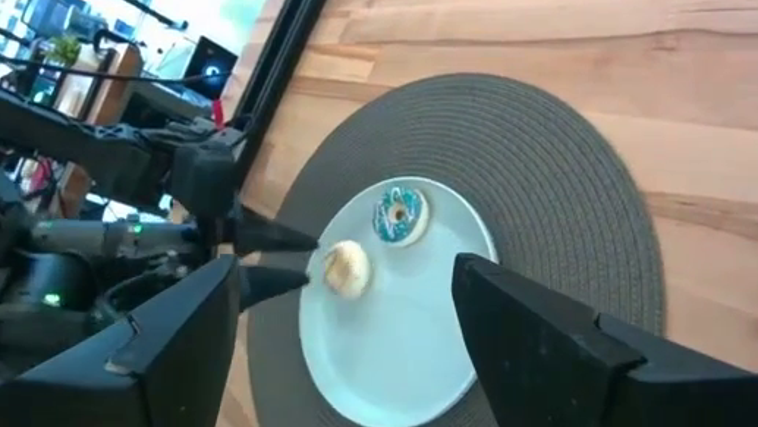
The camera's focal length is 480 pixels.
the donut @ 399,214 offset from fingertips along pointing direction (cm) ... 26
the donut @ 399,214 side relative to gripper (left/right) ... right
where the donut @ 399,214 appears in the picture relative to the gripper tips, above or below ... above
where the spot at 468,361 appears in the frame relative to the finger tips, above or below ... below
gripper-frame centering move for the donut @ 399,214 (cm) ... 6 right and 9 down
